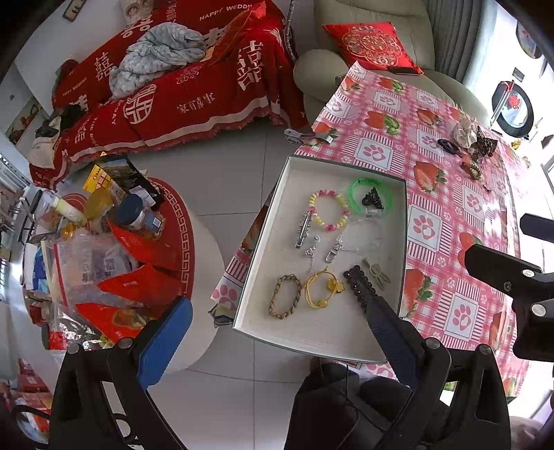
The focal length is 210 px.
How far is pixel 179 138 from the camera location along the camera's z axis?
1096 mm

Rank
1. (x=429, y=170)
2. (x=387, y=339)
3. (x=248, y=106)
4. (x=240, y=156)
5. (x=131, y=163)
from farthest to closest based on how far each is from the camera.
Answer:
(x=240, y=156), (x=248, y=106), (x=131, y=163), (x=429, y=170), (x=387, y=339)

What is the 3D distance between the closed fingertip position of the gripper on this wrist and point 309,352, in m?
0.15

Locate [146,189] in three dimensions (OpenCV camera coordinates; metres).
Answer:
(-0.406, -0.144, 0.554)

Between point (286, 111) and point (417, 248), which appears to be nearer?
point (417, 248)

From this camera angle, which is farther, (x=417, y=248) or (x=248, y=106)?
(x=248, y=106)

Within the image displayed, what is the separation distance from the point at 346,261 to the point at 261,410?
0.79 meters

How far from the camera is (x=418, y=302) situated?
0.882 ft

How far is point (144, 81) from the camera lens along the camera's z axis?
89.2 cm

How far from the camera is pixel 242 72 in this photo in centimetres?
75.3

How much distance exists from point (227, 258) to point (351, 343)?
2.416 ft

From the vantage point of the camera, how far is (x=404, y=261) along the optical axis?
0.864 feet

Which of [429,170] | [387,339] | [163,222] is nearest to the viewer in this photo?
[387,339]

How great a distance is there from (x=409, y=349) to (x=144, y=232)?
0.63 metres

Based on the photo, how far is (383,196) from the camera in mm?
328

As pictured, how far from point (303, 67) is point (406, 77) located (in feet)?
1.64

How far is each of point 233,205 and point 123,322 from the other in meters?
0.73

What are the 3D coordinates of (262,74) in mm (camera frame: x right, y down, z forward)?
(-79, -746, 776)

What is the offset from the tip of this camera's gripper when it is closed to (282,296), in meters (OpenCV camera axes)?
(0.004, 0.049, 0.162)

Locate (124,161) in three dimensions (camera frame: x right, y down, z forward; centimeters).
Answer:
(-40.9, -19.8, 43.0)

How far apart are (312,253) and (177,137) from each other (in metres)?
1.20

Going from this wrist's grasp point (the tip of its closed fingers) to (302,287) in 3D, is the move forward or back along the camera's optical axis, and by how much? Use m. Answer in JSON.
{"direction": "forward", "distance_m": 0.164}

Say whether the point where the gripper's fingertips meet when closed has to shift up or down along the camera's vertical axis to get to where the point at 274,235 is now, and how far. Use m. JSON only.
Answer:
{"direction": "up", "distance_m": 0.037}

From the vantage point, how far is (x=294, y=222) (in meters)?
0.33

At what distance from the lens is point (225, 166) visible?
43.03 inches

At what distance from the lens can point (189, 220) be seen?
60.3cm

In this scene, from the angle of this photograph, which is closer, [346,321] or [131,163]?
[346,321]
